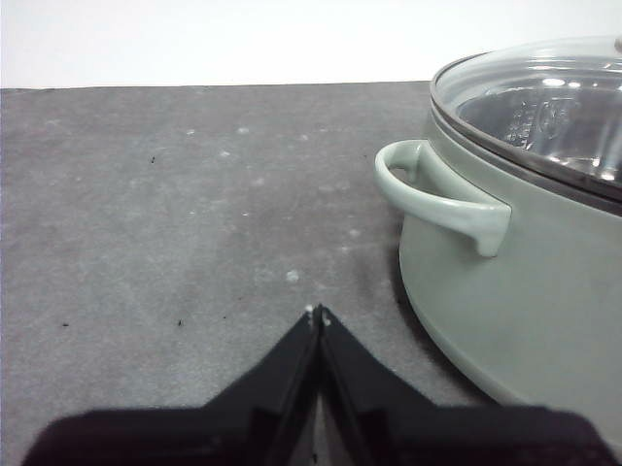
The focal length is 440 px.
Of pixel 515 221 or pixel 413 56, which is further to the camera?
pixel 413 56

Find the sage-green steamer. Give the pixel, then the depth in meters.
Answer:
[516, 282], 0.182 meters

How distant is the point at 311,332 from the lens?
111 millimetres

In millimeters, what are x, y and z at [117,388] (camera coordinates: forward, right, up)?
(245, -111, -86)

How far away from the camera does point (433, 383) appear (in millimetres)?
250

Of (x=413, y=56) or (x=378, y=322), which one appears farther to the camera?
(x=413, y=56)

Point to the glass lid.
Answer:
(544, 108)

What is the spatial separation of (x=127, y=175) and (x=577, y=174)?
41.9 centimetres

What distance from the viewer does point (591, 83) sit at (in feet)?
1.01

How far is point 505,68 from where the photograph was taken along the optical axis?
294 millimetres

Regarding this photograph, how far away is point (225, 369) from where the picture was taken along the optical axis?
0.26 m

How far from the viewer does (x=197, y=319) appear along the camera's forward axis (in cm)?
28.8

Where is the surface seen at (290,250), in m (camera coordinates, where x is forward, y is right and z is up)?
(0.352, -0.023, -0.014)

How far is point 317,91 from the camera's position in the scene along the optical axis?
69.6 centimetres

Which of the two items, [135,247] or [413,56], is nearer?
[135,247]

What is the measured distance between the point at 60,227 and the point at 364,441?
0.38 m

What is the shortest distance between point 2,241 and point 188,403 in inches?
9.35

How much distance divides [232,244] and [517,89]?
23.7 cm

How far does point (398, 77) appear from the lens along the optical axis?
0.76 metres
